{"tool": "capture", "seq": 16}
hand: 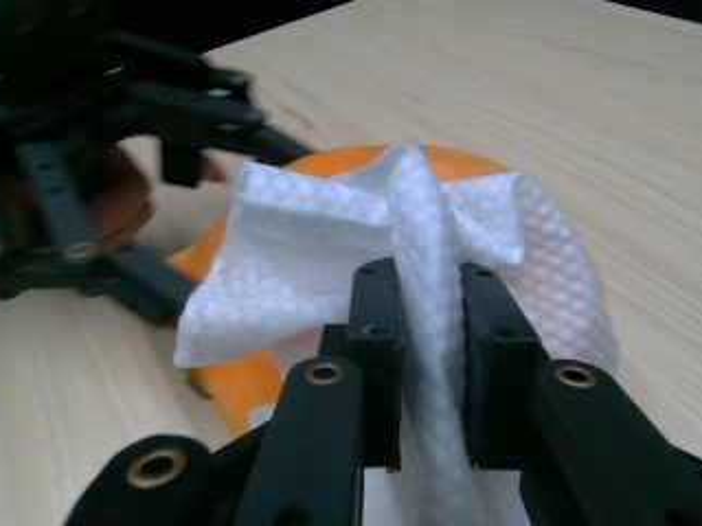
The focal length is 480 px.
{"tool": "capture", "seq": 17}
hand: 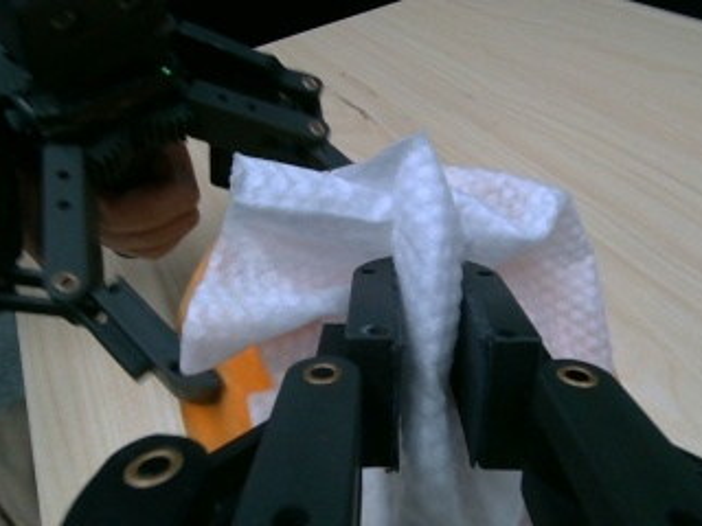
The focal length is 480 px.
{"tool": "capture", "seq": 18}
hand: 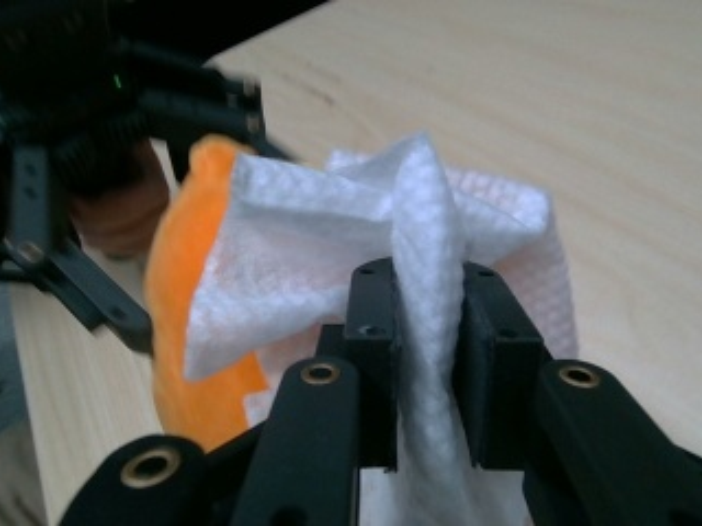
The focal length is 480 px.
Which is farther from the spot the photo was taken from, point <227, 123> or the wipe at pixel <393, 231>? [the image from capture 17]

Point <227, 123>, by depth.

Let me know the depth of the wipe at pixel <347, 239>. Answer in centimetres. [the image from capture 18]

About 10 cm.

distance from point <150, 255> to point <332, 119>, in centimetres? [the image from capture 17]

Estimated: 21 cm.

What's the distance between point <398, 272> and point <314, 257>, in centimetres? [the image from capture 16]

It comes to 2 cm.

